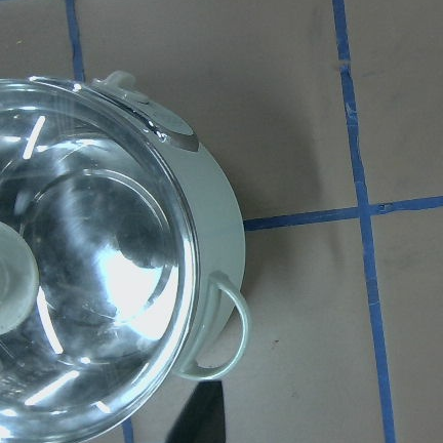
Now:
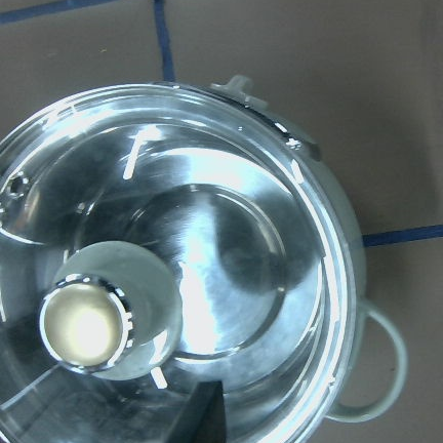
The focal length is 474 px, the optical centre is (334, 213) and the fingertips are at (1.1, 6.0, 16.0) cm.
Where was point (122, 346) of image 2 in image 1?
out of view
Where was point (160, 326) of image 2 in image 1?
[18, 291]
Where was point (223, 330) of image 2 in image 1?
[116, 300]
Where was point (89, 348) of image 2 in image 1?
out of view
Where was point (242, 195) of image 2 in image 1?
[134, 180]
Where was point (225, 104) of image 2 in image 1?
[94, 99]
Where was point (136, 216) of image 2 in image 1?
[40, 195]
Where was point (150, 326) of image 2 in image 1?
[8, 290]
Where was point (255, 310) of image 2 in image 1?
[146, 283]
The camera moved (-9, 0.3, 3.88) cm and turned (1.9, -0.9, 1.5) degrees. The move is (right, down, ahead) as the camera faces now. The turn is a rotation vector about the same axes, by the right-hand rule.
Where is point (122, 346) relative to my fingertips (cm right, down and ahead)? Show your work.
Same point in image 1: out of view, so can't triangulate
Depth by eye ≈ 21.5 cm
Right of the camera = (x - centre x) × depth / focal length = (122 - 334) × 21.5 / 474 = -9.6 cm
Down from the camera = (y - centre y) × depth / focal length = (346 - 213) × 21.5 / 474 = 6.0 cm
From the fingertips = (right, down, depth) - fingertips = (-9.6, 6.0, 21.5) - (1.1, 6.0, 16.0) = (-10.7, 0.0, 5.5) cm
Between the fingers? no
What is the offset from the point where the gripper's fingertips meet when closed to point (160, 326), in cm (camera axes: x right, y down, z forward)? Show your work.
Same point in image 1: (18, 291)
Lens distortion: small
Corrected for the turn = (18, 291) rotated by (-1.9, 0.9, -1.5) degrees = (29, 314)
Disparity in x = 29 - 160 = -131 px
Pixels from centre = 29 - 334 = -305 px
Depth = (focal length × move right - pixels from centre × move ahead) / disparity = (474 × (-9) - (-305) × 3.88) / (-131) = (-4266 - (-1183.4)) / (-131) = -3082.6 / (-131) = 23.5 cm
Right of the camera = (x - centre x) × depth / focal length = (160 - 334) × 23.5 / 474 = -8.6 cm
Down from the camera = (y - centre y) × depth / focal length = (326 - 213) × 23.5 / 474 = 5.6 cm
From the fingertips = (right, down, depth) - fingertips = (-8.6, 5.6, 23.5) - (1.1, 6.0, 16.0) = (-9.7, -0.4, 7.5) cm
Between the fingers? no
